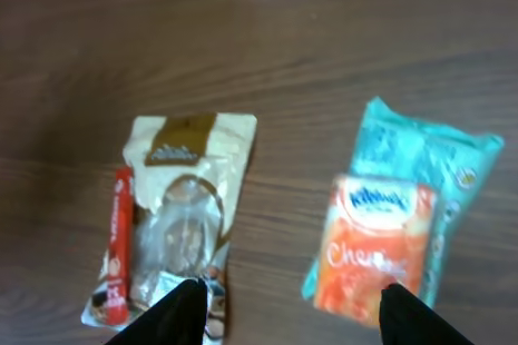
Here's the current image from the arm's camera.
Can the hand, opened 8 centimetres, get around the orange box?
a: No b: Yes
b
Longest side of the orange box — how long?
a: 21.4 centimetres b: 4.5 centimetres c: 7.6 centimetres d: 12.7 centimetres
c
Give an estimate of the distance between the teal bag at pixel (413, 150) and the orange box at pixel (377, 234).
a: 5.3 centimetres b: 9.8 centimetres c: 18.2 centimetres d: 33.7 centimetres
a
